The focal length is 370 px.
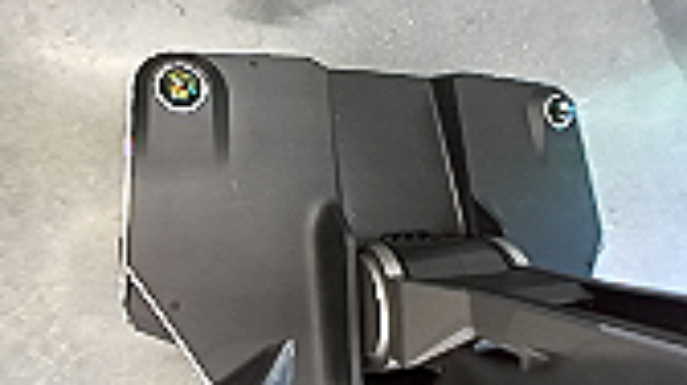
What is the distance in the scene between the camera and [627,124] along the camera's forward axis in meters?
1.07

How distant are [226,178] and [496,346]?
31.6 centimetres

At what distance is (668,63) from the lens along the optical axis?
1146 mm

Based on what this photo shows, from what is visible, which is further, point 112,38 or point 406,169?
point 112,38

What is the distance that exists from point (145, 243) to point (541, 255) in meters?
0.52

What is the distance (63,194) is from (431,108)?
636 millimetres

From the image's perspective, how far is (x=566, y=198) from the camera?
22.48 inches

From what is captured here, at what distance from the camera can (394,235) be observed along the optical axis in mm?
489

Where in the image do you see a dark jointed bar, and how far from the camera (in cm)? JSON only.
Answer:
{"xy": [439, 321], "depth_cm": 31.4}

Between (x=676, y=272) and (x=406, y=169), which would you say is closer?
(x=406, y=169)

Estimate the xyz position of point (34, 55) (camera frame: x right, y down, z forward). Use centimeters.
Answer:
(-53.2, -23.7, 63.8)

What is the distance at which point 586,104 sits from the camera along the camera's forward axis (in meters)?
1.03

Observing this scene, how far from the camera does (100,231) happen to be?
0.65m

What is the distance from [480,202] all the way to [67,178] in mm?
681

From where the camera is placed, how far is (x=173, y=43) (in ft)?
2.30

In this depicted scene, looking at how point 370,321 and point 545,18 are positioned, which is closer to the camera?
point 370,321

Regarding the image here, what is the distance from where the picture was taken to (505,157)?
0.55 meters

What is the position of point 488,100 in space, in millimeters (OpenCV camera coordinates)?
(219, -140, 561)
